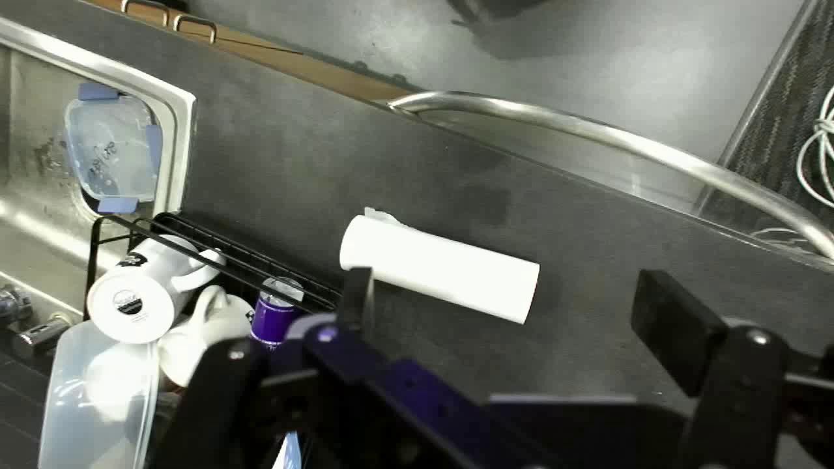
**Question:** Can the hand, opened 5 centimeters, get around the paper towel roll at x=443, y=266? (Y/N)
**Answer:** N

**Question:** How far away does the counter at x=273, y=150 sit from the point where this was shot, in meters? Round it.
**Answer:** 0.59 meters

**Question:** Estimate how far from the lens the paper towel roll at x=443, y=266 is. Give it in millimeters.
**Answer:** 505 millimeters

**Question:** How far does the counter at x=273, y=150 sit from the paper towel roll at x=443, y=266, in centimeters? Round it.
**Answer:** 26 centimeters

